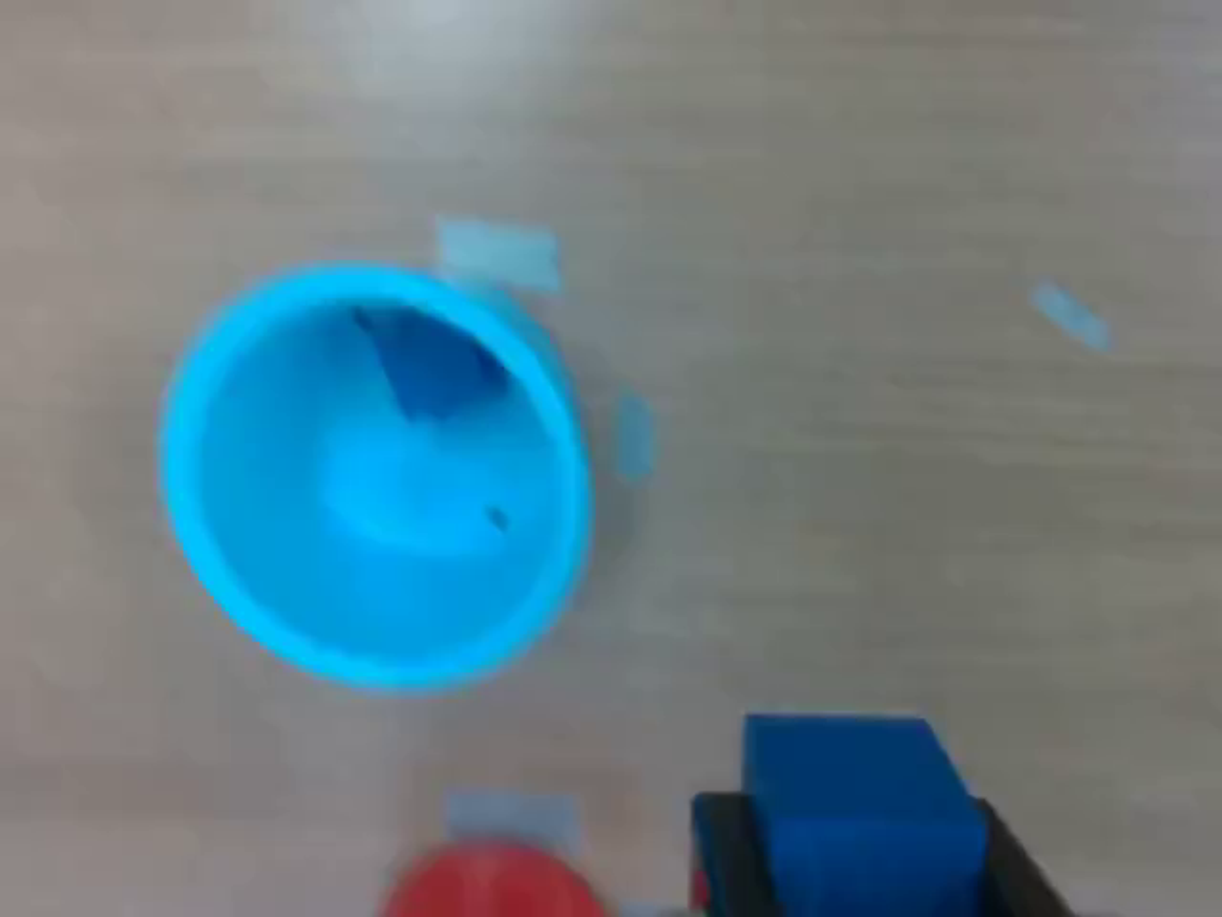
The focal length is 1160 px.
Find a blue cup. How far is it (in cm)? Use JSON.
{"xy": [392, 545], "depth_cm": 34.5}
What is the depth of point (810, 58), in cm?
31.1
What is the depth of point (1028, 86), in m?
0.310
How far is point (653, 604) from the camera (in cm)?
35.6
